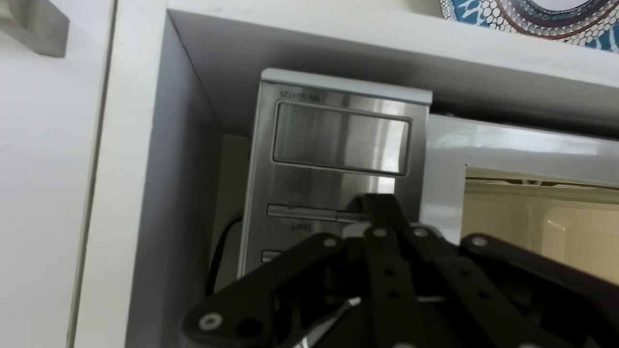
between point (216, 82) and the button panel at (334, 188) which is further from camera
Farther: point (216, 82)

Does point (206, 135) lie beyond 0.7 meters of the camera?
no

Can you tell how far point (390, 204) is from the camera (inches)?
The depth is 6.0 inches.

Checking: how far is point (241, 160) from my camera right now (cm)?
Maybe 50.5 centimeters.

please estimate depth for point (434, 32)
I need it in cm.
It's about 17.1 centimeters away.

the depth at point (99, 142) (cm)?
The depth is 14.6 centimeters.

